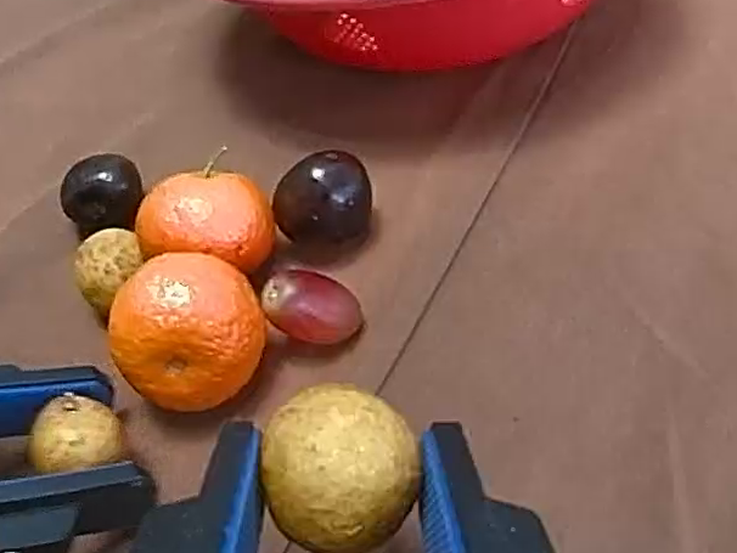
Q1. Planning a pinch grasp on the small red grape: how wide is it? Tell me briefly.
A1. Maybe 1.1 inches.

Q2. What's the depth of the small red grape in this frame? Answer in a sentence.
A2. The small red grape sits about 7.2 inches away.

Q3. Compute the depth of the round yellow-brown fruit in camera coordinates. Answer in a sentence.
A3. I'd estimate 4.3 inches.

